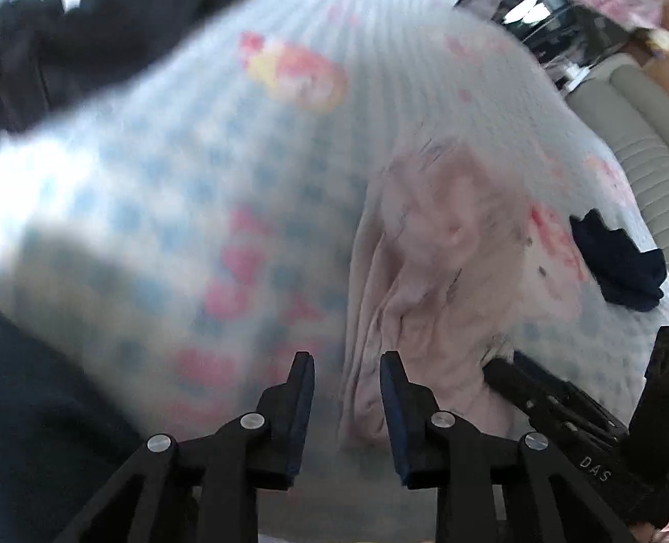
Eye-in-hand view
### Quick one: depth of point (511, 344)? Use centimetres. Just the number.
20.8

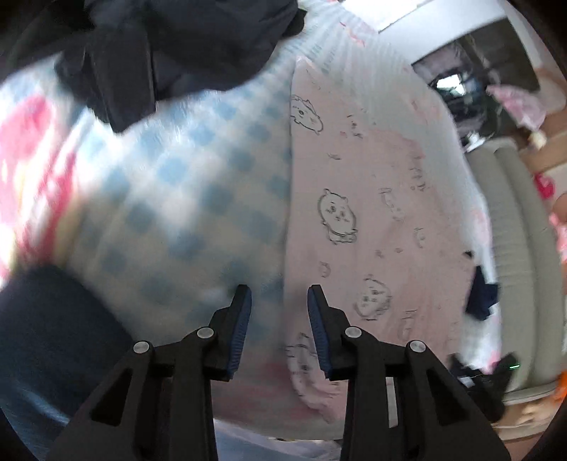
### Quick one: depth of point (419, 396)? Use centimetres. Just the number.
4.1

